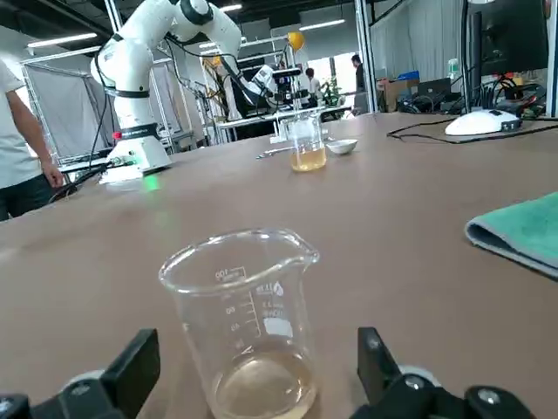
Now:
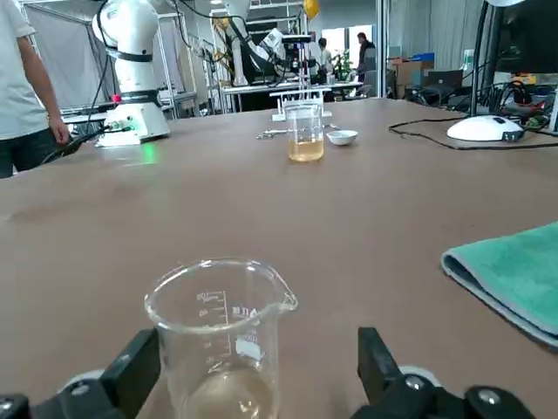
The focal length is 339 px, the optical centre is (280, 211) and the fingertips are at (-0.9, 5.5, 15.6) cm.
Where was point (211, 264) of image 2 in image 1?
[221, 239]
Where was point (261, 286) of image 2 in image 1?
[280, 252]
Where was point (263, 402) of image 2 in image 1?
[302, 373]
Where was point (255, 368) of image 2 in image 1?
[287, 346]
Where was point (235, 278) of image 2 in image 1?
[252, 251]
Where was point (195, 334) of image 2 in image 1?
[217, 291]
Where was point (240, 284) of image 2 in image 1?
[258, 256]
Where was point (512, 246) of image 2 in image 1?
[540, 207]
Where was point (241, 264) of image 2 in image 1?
[253, 234]
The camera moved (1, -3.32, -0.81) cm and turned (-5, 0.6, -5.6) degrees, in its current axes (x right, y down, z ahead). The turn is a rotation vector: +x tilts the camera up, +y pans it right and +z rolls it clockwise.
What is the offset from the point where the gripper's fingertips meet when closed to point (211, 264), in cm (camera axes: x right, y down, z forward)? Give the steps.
In image 1: (221, 239)
Lens distortion: small
Without the rotation = (221, 239) rotated by (5, -0.6, 5.6) degrees = (216, 203)
Parallax in y = 203 - 264 = -61 px
Pixels from centre = 203 - 211 = -8 px
Depth = (focal length * move down - pixels from centre * move ahead) / parallax = (339 * (-3.32) - (-8) * (-0.81)) / (-61) = (-1125.48 - 6.48) / (-61) = -1131.96 / (-61) = 18.6 cm
Right of the camera = (x - centre x) * depth / focal length = (211 - 280) * 18.6 / 339 = -3.8 cm
Down from the camera = (y - centre y) * depth / focal length = (264 - 211) * 18.6 / 339 = 2.9 cm
From the fingertips = (right, down, depth) - fingertips = (-3.8, 2.9, 18.6) - (-0.9, 5.5, 15.6) = (-2.9, -2.6, 3.0) cm
Between the fingers? no
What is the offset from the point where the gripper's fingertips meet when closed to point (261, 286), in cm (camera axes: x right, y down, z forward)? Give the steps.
In image 1: (280, 252)
Lens distortion: small
Without the rotation = (280, 252) rotated by (5, -0.6, 5.6) degrees = (274, 222)
Parallax in y = 222 - 286 = -64 px
Pixels from centre = 222 - 211 = 11 px
Depth = (focal length * move down - pixels from centre * move ahead) / parallax = (339 * (-3.32) - 11 * (-0.81)) / (-64) = (-1125.48 - (-8.91)) / (-64) = -1116.57 / (-64) = 17.4 cm
Right of the camera = (x - centre x) * depth / focal length = (261 - 280) * 17.4 / 339 = -1.0 cm
Down from the camera = (y - centre y) * depth / focal length = (286 - 211) * 17.4 / 339 = 3.8 cm
From the fingertips = (right, down, depth) - fingertips = (-1.0, 3.8, 17.4) - (-0.9, 5.5, 15.6) = (-0.1, -1.7, 1.8) cm
Between the fingers? no
